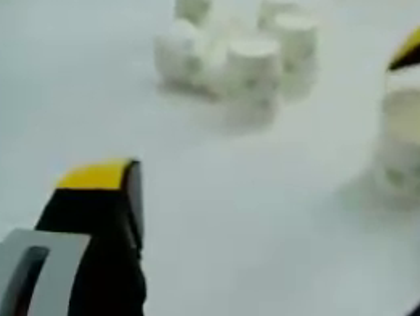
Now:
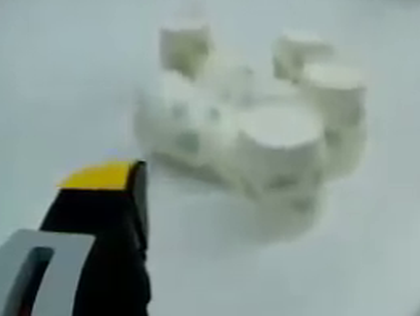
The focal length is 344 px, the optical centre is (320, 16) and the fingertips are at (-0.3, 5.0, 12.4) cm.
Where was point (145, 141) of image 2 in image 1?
[162, 69]
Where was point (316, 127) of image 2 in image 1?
[274, 47]
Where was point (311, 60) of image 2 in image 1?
[281, 12]
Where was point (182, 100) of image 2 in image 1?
[190, 38]
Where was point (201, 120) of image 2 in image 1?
[203, 49]
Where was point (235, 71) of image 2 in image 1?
[229, 22]
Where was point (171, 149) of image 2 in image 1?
[180, 70]
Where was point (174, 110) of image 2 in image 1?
[185, 44]
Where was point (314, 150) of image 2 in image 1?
[271, 62]
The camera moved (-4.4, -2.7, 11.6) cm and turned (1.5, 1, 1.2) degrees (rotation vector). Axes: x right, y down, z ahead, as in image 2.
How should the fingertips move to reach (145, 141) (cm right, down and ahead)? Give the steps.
Match in image 1: (162, 69)
Lens distortion: too large to triangulate
Estimated depth ≈ 23.2 cm
Right of the camera ≈ -13.8 cm
Down from the camera ≈ 9.8 cm
Offset = (right, down, depth) − fingertips = (-13.8, 9.8, 23.2) − (-0.3, 5.0, 12.4) = (-13.5, 4.8, 10.8) cm
Between the fingers? no
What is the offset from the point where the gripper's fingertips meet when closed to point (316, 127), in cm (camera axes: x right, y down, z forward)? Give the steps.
Match in image 1: (274, 47)
Lens distortion: small
Corrected for the turn = (274, 47) rotated by (-1.5, -1, -1.2) degrees = (268, 57)
Parallax in y = 57 − 127 = -70 px
Pixels from centre = 57 − 16 = 41 px
Depth = (focal length × move down − pixels from centre × move ahead) / parallax = (344 × (-2.7) − 41 × 11.6) / (-70) = (-928.8 − 475.6) / (-70) = -1404.4 / (-70) = 20.1 cm
Right of the camera ≈ -0.3 cm
Down from the camera ≈ 6.7 cm
Offset = (right, down, depth) − fingertips = (-0.3, 6.7, 20.1) − (-0.3, 5.0, 12.4) = (0.0, 1.7, 7.7) cm
Between the fingers? no
